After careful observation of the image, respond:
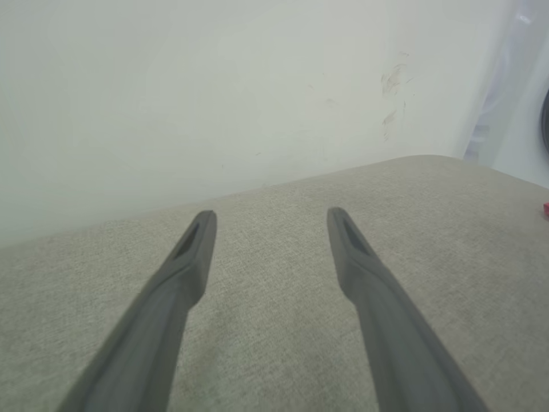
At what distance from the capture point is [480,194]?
339 millimetres

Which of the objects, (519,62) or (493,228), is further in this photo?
(519,62)

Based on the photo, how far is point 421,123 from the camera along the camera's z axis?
2.464 ft

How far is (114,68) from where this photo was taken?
35.3cm

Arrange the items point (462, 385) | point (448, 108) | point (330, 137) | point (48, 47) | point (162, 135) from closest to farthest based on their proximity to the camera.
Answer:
point (462, 385)
point (48, 47)
point (162, 135)
point (330, 137)
point (448, 108)

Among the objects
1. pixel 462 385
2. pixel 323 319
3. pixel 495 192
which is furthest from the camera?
pixel 495 192

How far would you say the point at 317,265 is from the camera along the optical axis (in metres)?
0.21

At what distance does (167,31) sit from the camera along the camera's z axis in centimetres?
36.5

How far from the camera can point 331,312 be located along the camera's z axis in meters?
0.17

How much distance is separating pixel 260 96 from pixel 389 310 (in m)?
0.46

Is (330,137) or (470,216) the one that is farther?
(330,137)

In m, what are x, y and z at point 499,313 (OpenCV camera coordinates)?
(0.146, 0.070, 0.174)

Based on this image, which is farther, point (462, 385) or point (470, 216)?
point (470, 216)

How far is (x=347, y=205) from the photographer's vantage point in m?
0.30

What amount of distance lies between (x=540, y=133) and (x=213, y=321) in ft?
3.77

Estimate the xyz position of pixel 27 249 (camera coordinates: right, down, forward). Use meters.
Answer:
(-0.203, 0.036, 0.232)

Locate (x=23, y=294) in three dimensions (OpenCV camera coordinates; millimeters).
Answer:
(-161, 57, 181)

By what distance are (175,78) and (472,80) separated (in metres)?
0.86

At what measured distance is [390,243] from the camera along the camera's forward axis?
0.770 feet

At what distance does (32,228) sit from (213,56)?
13.50 inches

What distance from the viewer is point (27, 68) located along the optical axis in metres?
0.31

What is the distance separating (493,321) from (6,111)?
0.50 metres

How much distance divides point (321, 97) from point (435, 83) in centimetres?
39.2
